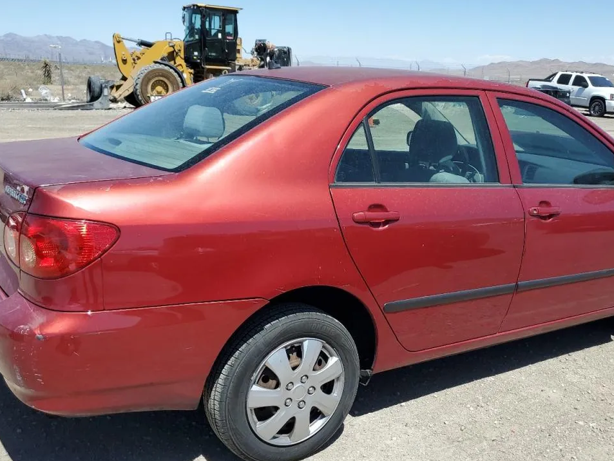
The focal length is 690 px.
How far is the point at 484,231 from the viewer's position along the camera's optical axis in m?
3.42

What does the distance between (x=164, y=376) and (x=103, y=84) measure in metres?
23.6

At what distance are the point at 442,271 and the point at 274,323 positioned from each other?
3.06 feet

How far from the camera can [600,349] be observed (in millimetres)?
4588

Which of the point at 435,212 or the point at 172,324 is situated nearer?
the point at 172,324

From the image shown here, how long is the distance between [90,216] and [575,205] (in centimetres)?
262

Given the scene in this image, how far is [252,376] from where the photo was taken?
9.49ft

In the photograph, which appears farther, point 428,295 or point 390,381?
point 390,381

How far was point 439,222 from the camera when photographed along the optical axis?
3264mm

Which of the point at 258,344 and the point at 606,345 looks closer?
the point at 258,344

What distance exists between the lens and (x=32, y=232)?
2543mm

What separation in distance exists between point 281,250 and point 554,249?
172 centimetres

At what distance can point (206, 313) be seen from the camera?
273 cm

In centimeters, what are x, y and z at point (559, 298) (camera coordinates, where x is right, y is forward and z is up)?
(146, 391, -39)

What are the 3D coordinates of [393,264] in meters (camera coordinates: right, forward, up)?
(0.40, 3.15, -0.15)

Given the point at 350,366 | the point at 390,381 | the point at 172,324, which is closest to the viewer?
the point at 172,324

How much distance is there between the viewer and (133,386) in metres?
2.69

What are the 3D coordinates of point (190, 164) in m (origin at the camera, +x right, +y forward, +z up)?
(-0.47, 2.83, 0.27)

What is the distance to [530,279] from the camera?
12.2 ft

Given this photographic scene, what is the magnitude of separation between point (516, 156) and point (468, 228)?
24.9 inches

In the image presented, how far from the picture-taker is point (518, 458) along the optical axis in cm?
323

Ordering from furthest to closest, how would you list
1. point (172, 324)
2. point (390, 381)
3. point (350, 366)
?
point (390, 381) > point (350, 366) > point (172, 324)

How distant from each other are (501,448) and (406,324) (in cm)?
77
